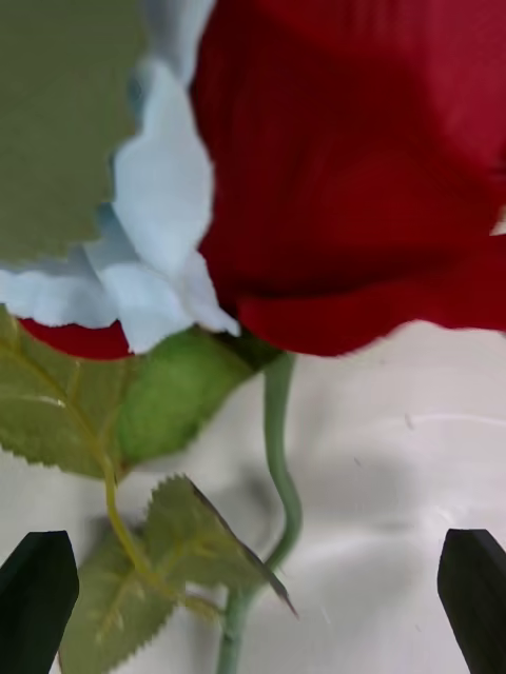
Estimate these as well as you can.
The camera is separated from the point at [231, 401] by 11cm.
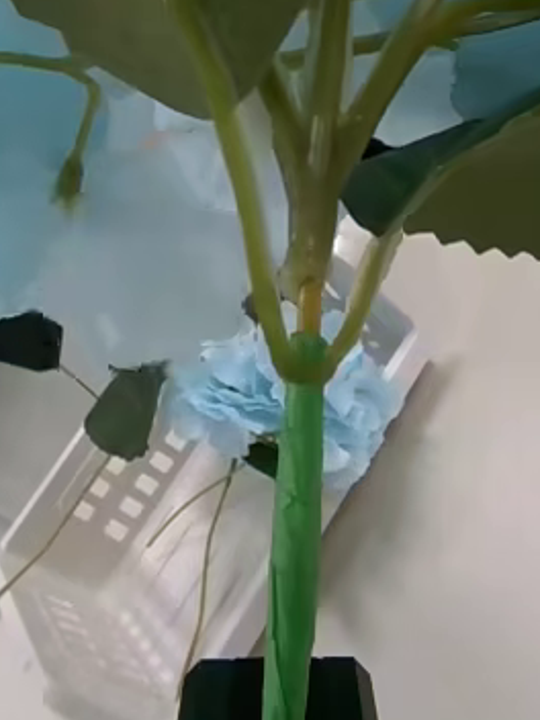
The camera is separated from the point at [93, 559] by 77cm.
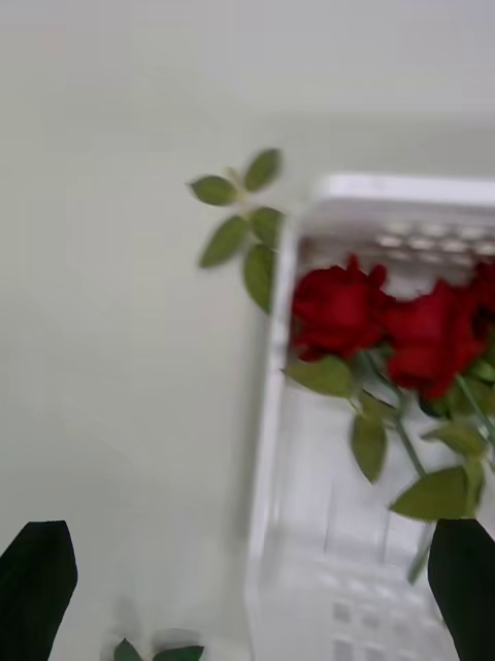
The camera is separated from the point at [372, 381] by 35cm.
